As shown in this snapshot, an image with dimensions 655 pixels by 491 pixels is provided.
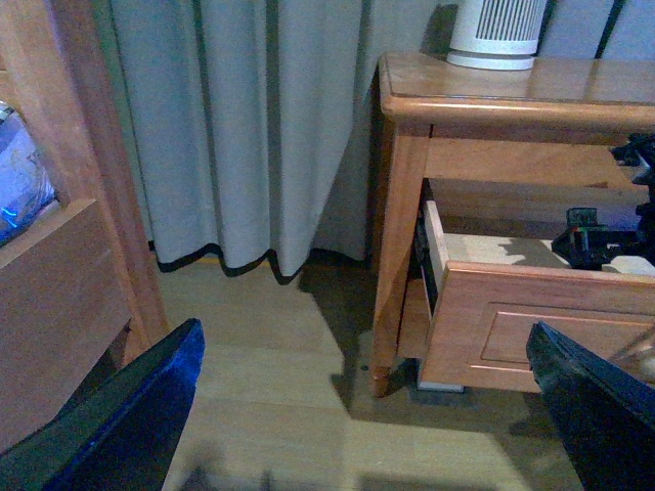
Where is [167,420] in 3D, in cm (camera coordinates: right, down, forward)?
(-3.2, 3.4, 8.2)

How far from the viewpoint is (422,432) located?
2.116ft

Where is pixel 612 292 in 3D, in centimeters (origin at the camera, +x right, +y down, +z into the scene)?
(21.6, 3.1, 30.6)

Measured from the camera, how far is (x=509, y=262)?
0.452 m

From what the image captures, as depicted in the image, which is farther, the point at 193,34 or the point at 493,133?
the point at 193,34

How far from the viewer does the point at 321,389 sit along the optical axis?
0.715m

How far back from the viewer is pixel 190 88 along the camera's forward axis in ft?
2.584

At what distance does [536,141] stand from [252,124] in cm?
51.8

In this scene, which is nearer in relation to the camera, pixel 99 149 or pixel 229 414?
pixel 99 149

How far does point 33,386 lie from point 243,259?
0.595m

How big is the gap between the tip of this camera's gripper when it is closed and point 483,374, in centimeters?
29.9

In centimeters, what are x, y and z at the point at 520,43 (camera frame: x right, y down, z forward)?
(27.5, -29.6, 57.5)

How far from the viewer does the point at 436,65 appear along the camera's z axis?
0.621m

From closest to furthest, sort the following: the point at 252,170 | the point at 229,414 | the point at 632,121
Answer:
the point at 632,121 → the point at 229,414 → the point at 252,170

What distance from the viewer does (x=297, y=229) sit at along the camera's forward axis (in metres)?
0.888

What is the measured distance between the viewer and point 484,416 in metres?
0.666

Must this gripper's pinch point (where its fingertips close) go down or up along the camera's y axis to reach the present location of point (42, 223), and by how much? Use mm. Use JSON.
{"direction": "up", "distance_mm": 48}

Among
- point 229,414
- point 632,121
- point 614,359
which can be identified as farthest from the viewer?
point 229,414

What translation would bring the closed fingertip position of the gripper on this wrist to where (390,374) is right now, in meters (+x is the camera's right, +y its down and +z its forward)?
(0.106, 0.203, 0.639)

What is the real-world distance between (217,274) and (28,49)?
27.03 inches

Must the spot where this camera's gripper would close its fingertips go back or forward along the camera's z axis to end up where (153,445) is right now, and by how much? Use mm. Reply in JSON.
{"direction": "back", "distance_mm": 24}

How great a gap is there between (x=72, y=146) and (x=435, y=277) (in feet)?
1.248

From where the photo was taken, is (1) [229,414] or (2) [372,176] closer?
(1) [229,414]

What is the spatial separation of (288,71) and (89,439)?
0.734 meters

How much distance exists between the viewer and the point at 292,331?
2.733 feet

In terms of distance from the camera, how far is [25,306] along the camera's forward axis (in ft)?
1.133

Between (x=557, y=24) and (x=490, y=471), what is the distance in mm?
727
